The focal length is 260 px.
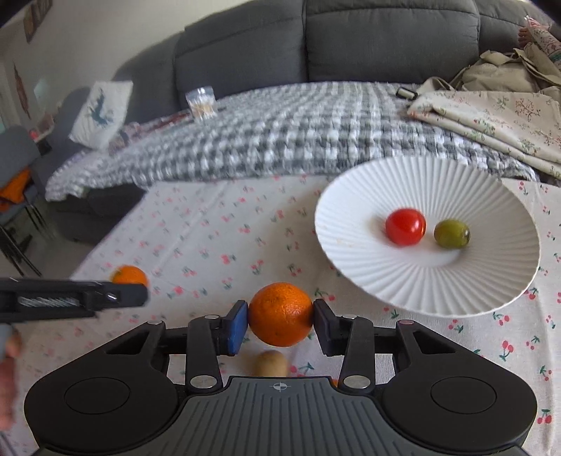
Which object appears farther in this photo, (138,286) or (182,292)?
(182,292)

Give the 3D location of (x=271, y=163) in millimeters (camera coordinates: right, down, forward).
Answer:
(-16, -118, 381)

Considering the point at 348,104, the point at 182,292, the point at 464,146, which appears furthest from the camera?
the point at 348,104

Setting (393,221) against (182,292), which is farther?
(182,292)

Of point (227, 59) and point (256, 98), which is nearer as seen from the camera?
point (256, 98)

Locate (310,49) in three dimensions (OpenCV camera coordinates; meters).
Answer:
(0.097, -0.645, 0.700)

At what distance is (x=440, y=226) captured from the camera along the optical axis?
0.209 meters

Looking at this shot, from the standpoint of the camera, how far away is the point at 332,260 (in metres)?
0.187

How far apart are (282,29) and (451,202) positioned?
0.852 meters

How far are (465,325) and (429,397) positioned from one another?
0.514ft

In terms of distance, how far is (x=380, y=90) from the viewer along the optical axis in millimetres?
565

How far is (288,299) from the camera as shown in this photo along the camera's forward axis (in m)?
0.127

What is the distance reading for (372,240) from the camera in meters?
0.231

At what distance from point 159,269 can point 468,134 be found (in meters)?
0.455

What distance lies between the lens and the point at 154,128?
2.717 feet

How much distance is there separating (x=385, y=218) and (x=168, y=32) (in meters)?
1.482

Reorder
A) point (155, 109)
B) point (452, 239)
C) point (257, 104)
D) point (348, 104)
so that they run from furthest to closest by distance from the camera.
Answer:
1. point (155, 109)
2. point (257, 104)
3. point (348, 104)
4. point (452, 239)

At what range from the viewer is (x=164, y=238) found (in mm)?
342

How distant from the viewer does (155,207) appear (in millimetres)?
423

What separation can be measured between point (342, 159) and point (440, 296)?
0.240 metres

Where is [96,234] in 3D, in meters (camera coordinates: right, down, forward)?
(-0.698, -0.029, 0.811)

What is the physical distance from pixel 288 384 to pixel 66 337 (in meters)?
0.344

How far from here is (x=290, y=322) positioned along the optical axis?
12.1 centimetres
